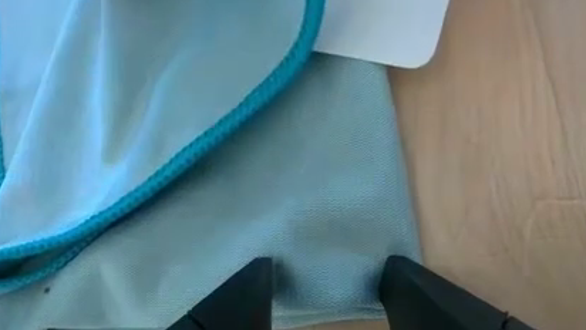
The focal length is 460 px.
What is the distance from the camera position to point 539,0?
0.352 feet

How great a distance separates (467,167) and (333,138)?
0.106ft

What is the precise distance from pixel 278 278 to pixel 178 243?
31 millimetres

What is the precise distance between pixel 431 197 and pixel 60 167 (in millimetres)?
117

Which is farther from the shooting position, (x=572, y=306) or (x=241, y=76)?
(x=241, y=76)

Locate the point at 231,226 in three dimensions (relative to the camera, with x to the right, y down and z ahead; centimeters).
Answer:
(-1.7, 1.7, 12.1)

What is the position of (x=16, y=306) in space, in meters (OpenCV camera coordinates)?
(-0.085, 0.043, 0.136)

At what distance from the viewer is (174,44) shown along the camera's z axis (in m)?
0.139

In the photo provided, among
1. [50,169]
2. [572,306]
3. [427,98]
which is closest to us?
[572,306]

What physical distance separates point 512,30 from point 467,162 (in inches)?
1.26

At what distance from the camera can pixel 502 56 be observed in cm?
10.8

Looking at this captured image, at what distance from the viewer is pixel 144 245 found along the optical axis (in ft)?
0.417

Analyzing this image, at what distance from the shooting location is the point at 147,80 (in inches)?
5.56

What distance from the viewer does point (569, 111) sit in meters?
0.100

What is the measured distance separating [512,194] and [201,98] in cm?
8.3

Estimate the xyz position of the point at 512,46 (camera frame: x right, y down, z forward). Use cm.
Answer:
(5.0, -2.7, 10.8)

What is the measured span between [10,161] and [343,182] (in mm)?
127

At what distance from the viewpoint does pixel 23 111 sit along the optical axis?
168mm

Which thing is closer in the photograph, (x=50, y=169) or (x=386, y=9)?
(x=386, y=9)

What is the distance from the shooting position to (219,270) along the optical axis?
0.392 feet

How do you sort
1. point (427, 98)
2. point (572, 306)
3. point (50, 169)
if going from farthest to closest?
point (50, 169)
point (427, 98)
point (572, 306)

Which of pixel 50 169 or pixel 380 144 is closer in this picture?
pixel 380 144

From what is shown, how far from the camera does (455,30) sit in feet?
0.373
